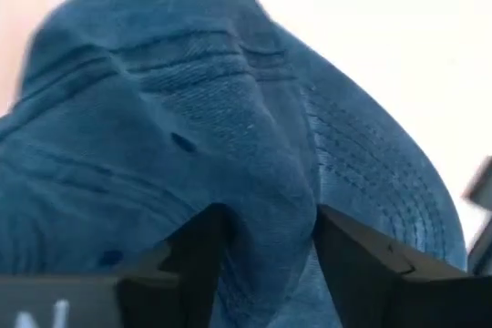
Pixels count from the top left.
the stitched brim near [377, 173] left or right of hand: Right
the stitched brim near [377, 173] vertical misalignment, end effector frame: Up by 0.014 meters
